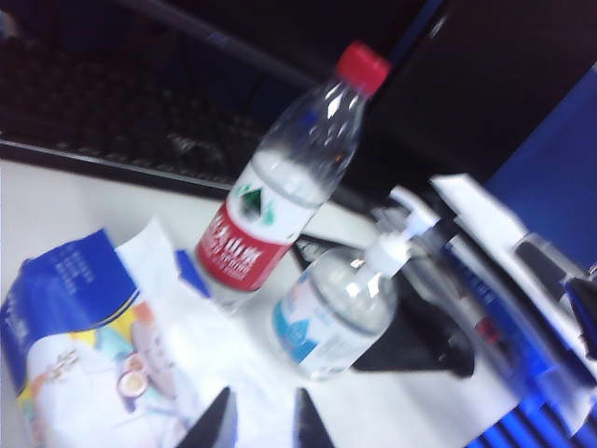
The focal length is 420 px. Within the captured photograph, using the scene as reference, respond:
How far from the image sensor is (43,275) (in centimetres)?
20.3

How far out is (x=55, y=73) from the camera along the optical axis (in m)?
0.388

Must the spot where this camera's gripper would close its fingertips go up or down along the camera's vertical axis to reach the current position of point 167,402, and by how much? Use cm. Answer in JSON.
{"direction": "down", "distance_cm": 5.0}

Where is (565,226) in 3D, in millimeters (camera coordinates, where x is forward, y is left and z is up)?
(787, -479, -2)

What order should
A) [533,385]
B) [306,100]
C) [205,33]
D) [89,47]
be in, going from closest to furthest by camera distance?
[306,100]
[205,33]
[89,47]
[533,385]

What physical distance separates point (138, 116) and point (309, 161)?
9.15 inches

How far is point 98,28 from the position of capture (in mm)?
502

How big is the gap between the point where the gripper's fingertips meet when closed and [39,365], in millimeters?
140

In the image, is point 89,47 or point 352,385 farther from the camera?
point 89,47

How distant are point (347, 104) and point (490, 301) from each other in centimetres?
47.0

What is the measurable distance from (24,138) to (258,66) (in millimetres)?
271

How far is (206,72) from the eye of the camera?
0.548 metres

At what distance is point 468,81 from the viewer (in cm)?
67.9

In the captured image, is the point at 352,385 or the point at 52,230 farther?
the point at 352,385

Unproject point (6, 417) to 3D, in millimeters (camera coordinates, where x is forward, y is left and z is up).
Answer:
(206, 147, -94)

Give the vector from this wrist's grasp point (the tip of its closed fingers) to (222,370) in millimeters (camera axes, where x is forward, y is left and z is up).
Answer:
(149, 39, -45)

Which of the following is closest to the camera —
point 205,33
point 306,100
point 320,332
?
point 306,100

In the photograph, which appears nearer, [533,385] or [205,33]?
[205,33]

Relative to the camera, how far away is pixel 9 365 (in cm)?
20.2

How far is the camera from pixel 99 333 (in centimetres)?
20.2

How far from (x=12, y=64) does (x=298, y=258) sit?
12.95 inches

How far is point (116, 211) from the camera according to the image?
1.213ft

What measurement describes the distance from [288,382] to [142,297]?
170mm

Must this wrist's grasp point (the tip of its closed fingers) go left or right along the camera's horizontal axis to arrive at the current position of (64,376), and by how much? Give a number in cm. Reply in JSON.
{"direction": "left", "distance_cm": 9.6}

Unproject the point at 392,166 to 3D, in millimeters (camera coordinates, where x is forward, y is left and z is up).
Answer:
(765, -155, 106)

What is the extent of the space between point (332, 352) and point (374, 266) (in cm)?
7.8

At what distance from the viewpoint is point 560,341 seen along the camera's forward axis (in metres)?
0.559
